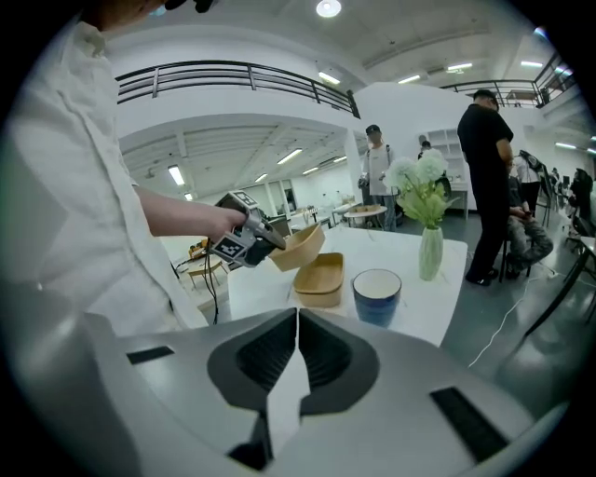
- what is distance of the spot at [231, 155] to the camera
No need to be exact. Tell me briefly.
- Looks like 3.1 meters.
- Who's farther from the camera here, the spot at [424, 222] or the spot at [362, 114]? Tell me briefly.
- The spot at [362, 114].
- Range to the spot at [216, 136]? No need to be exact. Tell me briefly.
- 2.1 meters or so.
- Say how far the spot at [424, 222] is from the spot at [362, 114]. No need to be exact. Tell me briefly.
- Close to 4.6 meters.
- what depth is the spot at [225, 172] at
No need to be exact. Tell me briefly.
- Depth: 4.0 meters.
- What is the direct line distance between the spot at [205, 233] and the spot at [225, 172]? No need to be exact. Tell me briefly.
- 4.9 meters
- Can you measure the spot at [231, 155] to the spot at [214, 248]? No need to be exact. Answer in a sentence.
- I get 3.9 meters.
